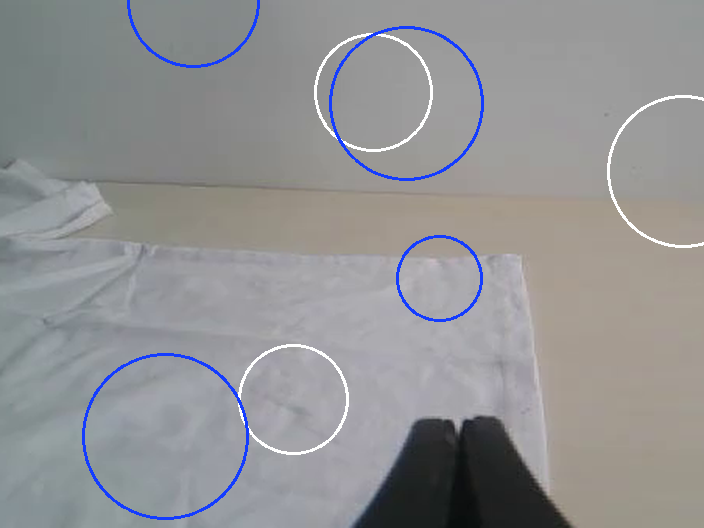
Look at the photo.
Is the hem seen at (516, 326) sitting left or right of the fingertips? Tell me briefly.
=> Right, I think.
